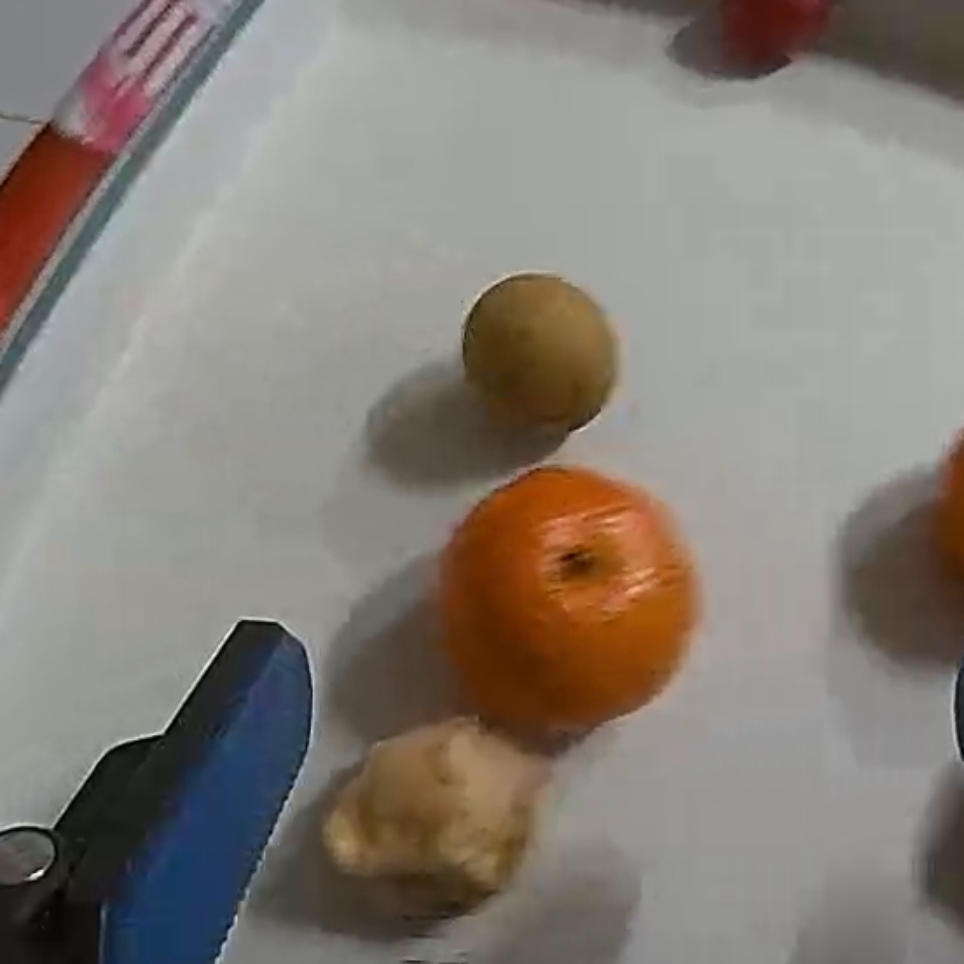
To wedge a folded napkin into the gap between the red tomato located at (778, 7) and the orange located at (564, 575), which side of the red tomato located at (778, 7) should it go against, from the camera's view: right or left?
left

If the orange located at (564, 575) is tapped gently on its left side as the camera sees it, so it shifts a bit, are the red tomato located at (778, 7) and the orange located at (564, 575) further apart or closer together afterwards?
closer together

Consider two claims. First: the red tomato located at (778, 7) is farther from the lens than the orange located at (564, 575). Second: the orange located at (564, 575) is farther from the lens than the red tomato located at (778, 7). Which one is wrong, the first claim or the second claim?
the second claim

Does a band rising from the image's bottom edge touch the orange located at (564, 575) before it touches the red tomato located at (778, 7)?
yes

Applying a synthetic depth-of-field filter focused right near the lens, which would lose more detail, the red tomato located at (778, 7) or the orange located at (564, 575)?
the red tomato

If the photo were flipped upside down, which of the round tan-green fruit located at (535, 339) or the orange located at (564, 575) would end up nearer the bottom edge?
the round tan-green fruit

